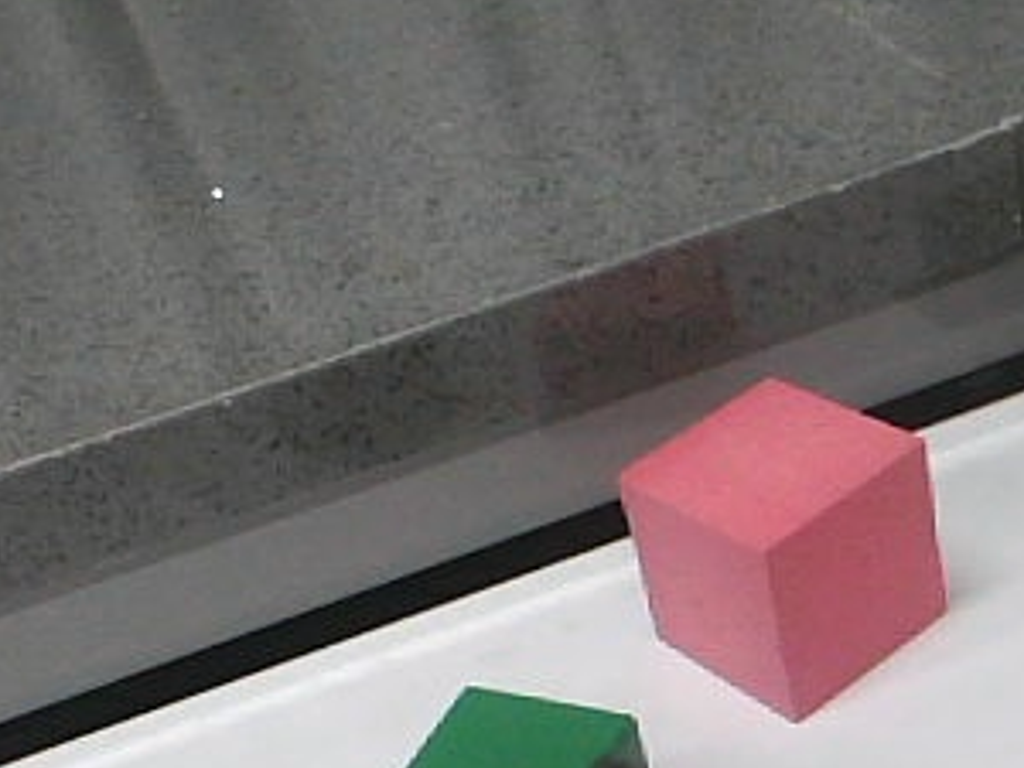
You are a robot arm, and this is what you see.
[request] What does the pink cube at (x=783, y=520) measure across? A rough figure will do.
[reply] 0.09 metres
